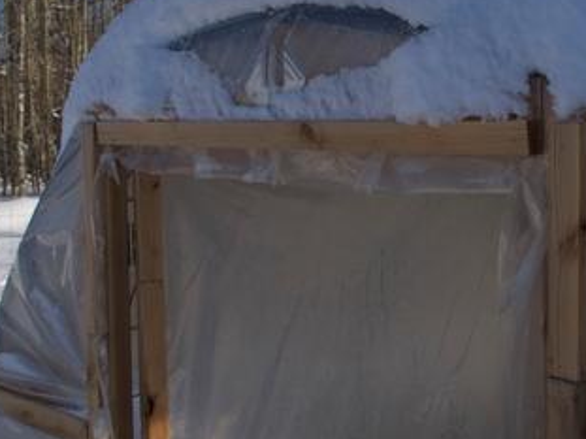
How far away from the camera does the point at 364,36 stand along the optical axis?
2.31 m

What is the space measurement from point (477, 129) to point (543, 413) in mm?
654

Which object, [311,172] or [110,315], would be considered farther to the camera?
[110,315]

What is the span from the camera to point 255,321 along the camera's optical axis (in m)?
3.71

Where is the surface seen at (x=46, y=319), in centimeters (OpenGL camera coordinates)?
(-96, -39, -369)

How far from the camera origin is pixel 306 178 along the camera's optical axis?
264 cm

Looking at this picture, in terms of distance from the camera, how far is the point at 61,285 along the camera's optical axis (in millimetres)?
3629

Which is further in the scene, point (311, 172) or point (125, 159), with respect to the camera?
point (125, 159)

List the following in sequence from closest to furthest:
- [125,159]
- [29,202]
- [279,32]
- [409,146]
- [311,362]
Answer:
1. [409,146]
2. [279,32]
3. [125,159]
4. [311,362]
5. [29,202]

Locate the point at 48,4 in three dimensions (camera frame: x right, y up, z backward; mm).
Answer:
(-4219, 3764, -16052)

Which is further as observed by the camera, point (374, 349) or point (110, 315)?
point (374, 349)

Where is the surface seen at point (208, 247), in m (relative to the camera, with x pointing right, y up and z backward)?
(-0.32, -0.11, -3.57)

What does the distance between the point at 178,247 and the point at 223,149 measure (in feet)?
2.66

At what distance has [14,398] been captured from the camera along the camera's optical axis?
384 centimetres

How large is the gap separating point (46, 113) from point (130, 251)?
47.1ft

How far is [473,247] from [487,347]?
51 cm

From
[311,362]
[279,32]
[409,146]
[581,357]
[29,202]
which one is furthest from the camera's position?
[29,202]

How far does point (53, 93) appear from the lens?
17.3 meters

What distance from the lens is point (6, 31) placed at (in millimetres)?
17139

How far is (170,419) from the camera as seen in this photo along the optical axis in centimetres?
354

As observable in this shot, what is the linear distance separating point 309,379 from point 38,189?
1373cm

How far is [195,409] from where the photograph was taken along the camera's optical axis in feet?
11.9

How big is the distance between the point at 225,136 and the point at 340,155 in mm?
398
